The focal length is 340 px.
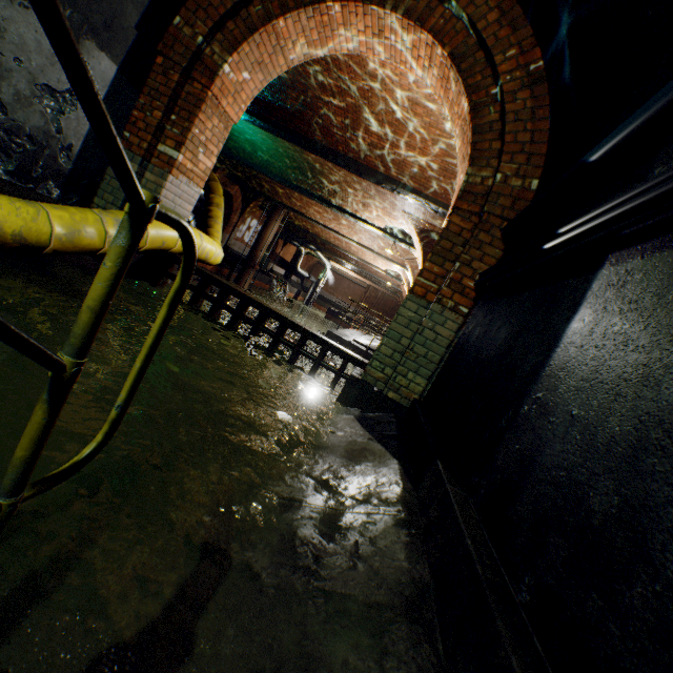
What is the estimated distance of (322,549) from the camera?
135 cm

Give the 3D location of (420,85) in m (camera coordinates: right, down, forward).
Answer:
(1.36, -4.08, 5.47)

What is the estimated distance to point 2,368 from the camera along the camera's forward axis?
1871mm

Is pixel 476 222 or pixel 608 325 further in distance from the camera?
pixel 476 222

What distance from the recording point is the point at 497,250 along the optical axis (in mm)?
3387

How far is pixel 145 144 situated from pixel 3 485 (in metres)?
4.21

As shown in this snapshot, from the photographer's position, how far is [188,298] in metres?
5.20

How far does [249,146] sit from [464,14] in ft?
38.3

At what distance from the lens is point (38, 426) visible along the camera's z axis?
94 centimetres

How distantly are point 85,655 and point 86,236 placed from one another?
3.32 meters

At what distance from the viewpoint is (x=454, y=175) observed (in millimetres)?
7402

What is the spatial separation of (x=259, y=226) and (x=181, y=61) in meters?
26.0

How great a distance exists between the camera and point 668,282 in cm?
104

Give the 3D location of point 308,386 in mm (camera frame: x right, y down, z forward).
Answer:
(-339, 607, 4090)

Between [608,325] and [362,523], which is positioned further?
[362,523]

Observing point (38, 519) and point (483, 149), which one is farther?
point (483, 149)

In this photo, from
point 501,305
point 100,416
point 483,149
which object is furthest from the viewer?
point 483,149

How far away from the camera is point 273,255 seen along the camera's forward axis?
34.4 meters

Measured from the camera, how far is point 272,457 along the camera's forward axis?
6.83 feet

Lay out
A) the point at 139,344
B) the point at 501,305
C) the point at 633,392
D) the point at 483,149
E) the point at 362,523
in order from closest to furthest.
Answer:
1. the point at 633,392
2. the point at 362,523
3. the point at 501,305
4. the point at 139,344
5. the point at 483,149

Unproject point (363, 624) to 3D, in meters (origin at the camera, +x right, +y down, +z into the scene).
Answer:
(0.08, 0.86, 1.00)

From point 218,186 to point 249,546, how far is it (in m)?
8.10

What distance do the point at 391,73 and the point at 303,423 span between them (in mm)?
5849
